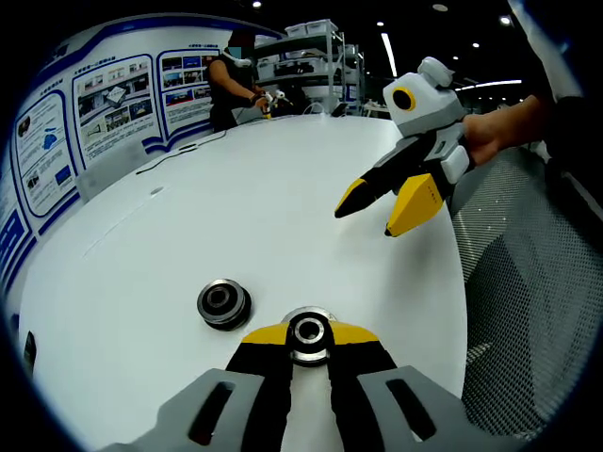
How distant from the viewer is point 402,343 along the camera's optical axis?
121 mm

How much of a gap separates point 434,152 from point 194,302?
0.247 m

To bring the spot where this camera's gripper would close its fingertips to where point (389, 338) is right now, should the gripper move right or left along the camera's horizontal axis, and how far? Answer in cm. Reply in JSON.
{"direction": "right", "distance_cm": 6.0}

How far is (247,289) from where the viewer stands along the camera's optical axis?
0.171m

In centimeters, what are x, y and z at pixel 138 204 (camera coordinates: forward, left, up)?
(34.1, 38.8, 6.2)

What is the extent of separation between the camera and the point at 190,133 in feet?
6.389

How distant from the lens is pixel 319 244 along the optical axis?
21.4cm

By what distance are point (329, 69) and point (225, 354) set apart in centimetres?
244.8

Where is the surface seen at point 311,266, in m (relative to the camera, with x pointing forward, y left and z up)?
(0.191, -0.005, -0.033)

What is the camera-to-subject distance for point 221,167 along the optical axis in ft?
1.495

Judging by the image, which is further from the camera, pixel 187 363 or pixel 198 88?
pixel 198 88

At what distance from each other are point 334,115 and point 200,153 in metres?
1.076

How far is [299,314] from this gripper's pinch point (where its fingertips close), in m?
0.017

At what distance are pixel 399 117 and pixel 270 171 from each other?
0.283 m

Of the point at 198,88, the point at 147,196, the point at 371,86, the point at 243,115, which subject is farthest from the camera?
the point at 371,86

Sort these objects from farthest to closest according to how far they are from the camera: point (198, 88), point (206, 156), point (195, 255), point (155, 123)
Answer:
point (198, 88) → point (155, 123) → point (206, 156) → point (195, 255)

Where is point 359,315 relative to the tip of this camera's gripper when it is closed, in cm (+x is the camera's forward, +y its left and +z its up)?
(2.9, -3.9, -0.9)

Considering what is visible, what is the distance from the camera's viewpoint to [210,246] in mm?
220

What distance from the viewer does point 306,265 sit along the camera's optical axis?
7.58 inches

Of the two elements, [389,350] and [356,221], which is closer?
[389,350]

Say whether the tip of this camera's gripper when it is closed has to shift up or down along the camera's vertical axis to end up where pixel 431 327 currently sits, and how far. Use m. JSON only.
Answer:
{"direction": "down", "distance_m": 0.020}

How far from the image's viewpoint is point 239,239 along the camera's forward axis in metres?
0.227

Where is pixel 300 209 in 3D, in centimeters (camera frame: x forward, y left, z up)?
(27.2, 0.8, 3.0)

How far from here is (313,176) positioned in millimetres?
363

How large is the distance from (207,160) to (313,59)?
2.224m

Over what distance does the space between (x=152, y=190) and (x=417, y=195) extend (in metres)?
0.558
